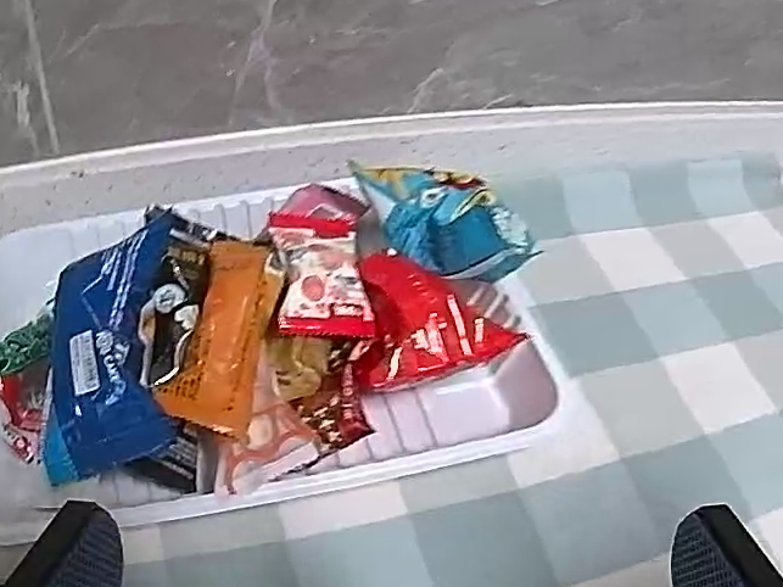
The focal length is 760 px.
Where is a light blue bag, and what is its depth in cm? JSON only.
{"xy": [456, 229], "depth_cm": 41.4}
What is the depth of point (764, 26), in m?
0.552
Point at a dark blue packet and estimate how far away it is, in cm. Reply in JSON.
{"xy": [102, 357], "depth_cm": 32.2}
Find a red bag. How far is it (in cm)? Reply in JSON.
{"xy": [431, 333], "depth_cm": 38.2}
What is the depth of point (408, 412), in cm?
41.6
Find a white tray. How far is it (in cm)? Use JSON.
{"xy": [516, 406], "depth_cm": 41.7}
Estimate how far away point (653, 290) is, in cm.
50.6
